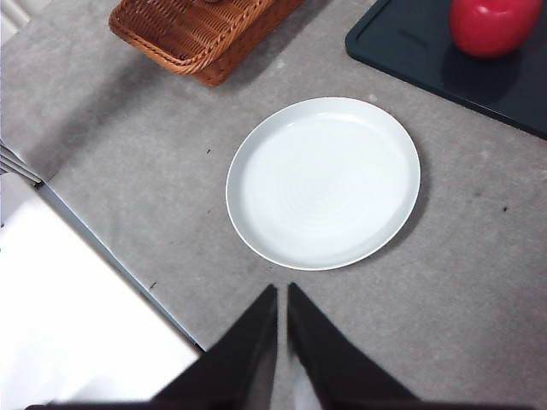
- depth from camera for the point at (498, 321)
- 29.4 centimetres
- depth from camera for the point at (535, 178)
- 33.1 centimetres
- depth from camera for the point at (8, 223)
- 47.1 centimetres
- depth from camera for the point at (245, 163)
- 40.7 centimetres
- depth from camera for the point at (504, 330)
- 29.0 centimetres
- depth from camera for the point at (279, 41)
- 48.3 centimetres
